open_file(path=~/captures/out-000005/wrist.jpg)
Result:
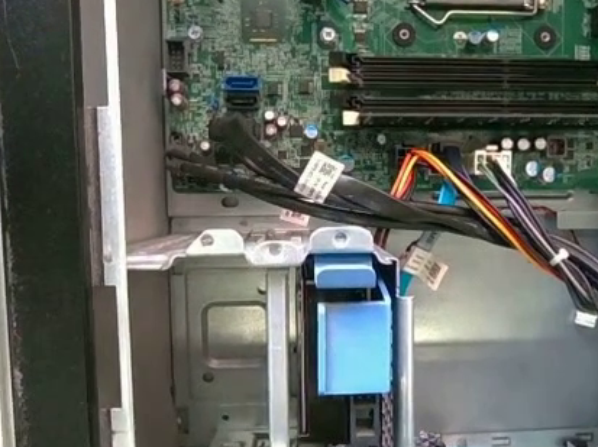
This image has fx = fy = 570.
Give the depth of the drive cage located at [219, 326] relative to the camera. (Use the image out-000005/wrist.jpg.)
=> approx. 31.6 centimetres
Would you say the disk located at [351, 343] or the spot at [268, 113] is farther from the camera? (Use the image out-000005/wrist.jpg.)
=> the spot at [268, 113]
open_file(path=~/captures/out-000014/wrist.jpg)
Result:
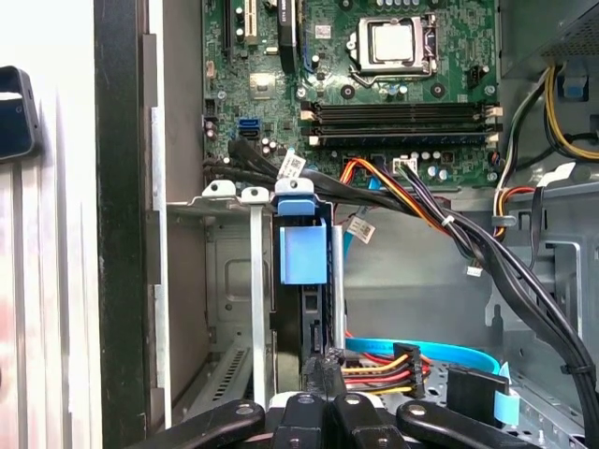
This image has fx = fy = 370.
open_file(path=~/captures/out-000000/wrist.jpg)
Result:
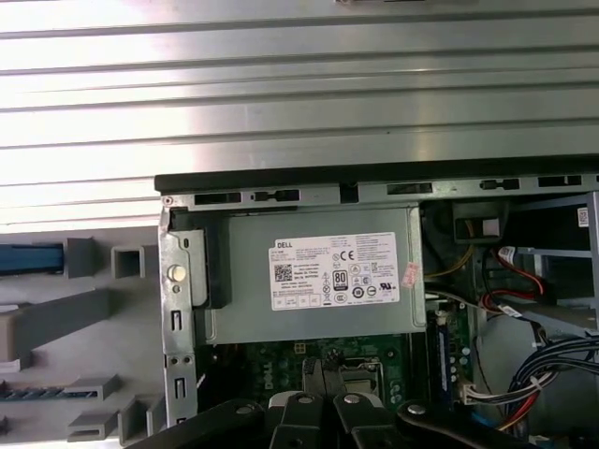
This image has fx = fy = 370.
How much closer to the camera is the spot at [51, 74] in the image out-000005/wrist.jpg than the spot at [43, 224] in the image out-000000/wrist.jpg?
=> 23.4 centimetres
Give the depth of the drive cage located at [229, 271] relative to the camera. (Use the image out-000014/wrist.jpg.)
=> approx. 32.4 centimetres
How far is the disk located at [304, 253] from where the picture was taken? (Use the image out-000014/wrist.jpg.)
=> approx. 16.9 centimetres
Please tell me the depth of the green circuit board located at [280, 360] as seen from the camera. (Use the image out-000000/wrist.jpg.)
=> approx. 35.6 centimetres
